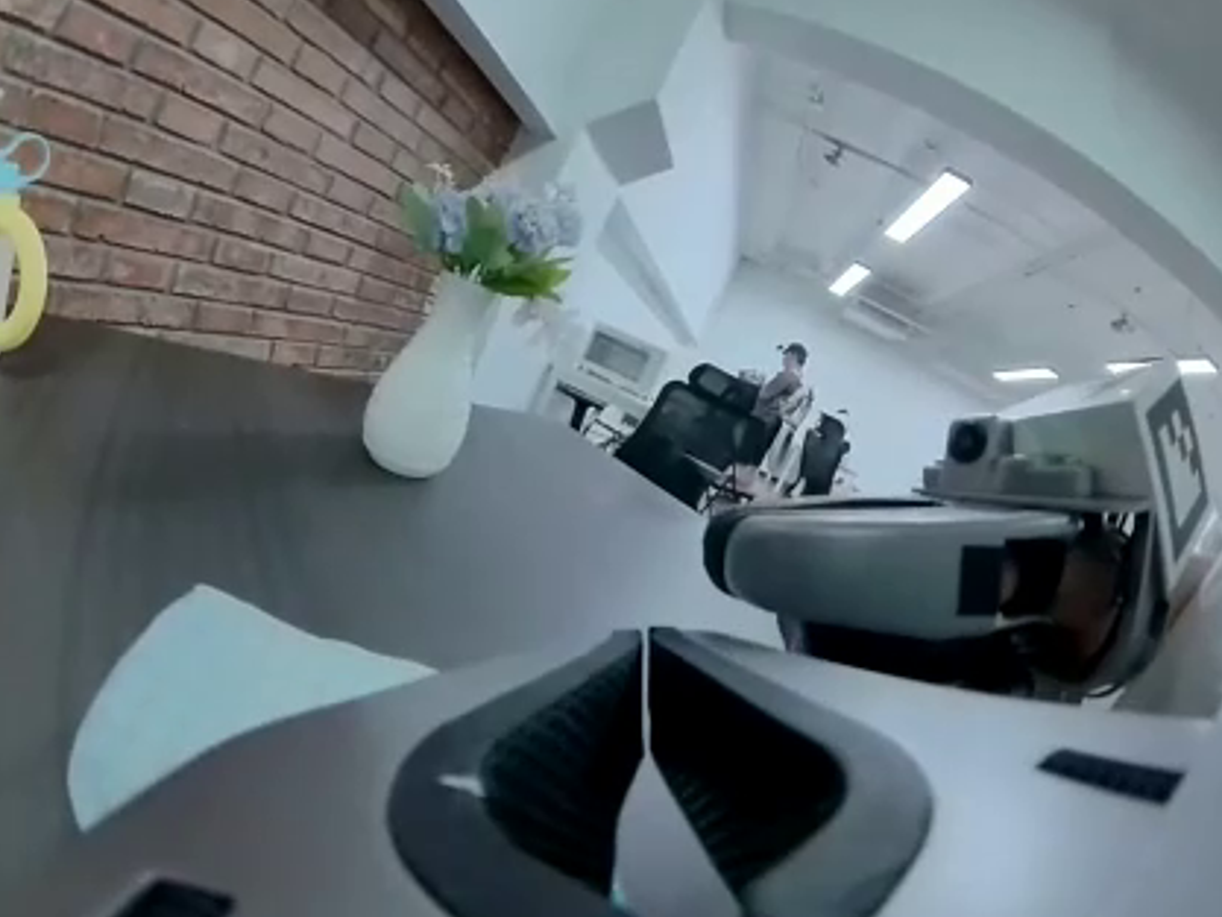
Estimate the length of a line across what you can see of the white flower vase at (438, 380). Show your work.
Actual size ≈ 8.0 cm
Edges: (396, 359), (469, 395)
Size in pixels = √((469 - 396)² + (395 - 359)²) = 81 px
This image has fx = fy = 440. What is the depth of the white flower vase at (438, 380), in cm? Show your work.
Depth = focal length × actual size / size in pixels = 440 × 8.0 / 81 = 43.5 cm
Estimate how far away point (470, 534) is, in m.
0.37
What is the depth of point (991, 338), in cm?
457.3
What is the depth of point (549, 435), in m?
0.80
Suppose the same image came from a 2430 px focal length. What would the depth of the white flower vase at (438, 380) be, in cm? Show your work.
Depth = focal length × actual size / size in pixels = 2430 × 8.0 / 81 = 240.0 cm
